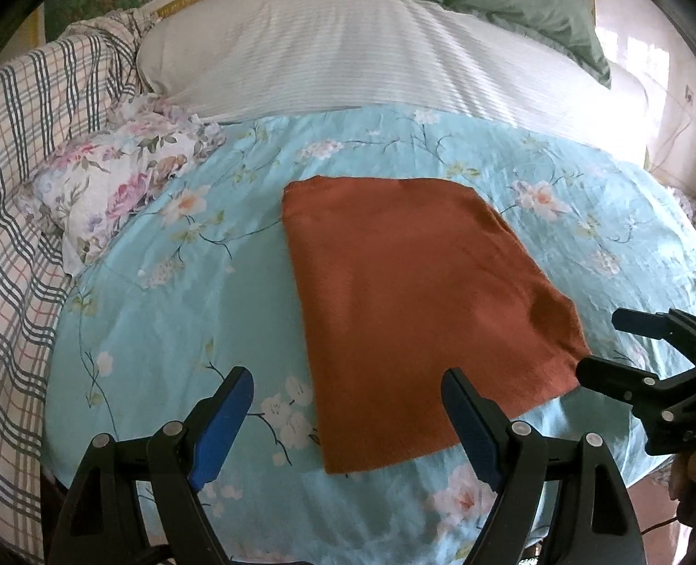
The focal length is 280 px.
Q1. What's the depth of point (256, 187) in this frame? Measure in centimetres.
A1. 40.0

Q2. From the camera, how far is the bed @ (169, 307)? Measure in centimetres.
A2. 26.5

Q3. I need to know which of point (363, 131) and the rust cloth @ (412, 302) is farther from the camera.
A3. point (363, 131)

